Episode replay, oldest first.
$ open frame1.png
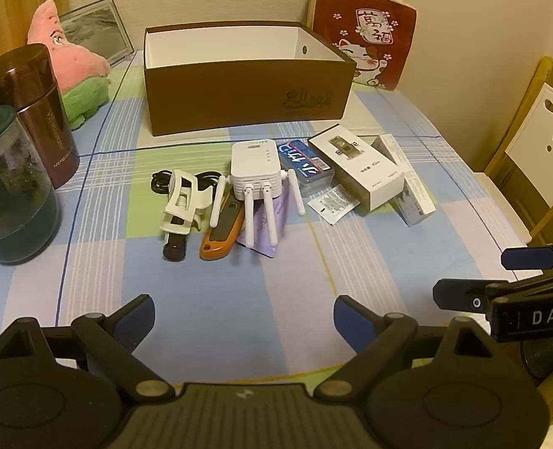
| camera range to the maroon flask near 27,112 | 10.3 inches |
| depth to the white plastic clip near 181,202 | 12.6 inches |
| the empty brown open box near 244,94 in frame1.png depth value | 17.6 inches |
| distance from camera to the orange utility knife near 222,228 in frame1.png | 12.8 inches |
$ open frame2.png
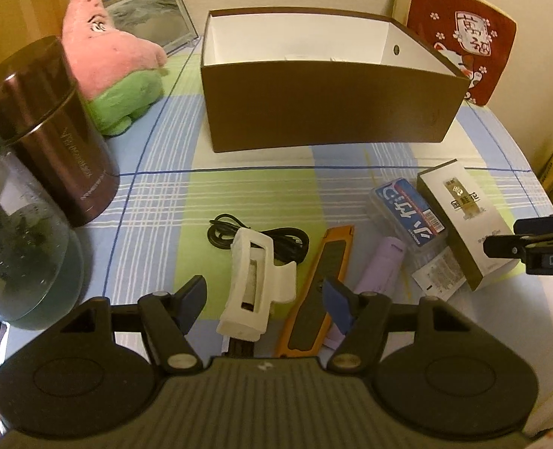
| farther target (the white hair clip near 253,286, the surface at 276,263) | the surface at 276,263 |
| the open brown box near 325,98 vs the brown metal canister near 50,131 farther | the open brown box |
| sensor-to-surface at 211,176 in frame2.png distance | 12.1 inches |
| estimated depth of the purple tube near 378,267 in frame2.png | 9.0 inches |
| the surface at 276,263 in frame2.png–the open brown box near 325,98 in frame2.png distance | 7.2 inches |
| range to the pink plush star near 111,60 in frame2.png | 10.1 inches |
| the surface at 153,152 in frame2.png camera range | 12.9 inches |
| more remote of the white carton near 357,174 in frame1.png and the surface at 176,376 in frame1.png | the white carton near 357,174 in frame1.png |
